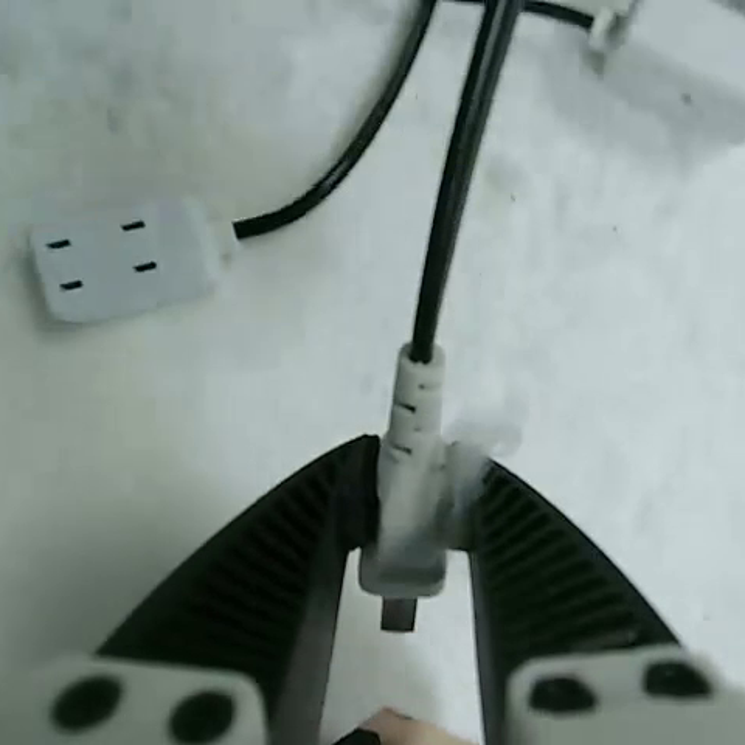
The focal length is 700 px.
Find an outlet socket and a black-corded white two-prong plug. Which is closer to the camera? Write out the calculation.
Outlet socket: at (128, 258), depth ≈ 21.2 cm
Black-corded white two-prong plug: at (407, 530), depth ≈ 12.7 cm
Comparison: 12.7 < 21.2
Closer to the camera: black-corded white two-prong plug
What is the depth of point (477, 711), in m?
0.231
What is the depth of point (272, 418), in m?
0.221
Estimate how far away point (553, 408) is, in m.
0.221
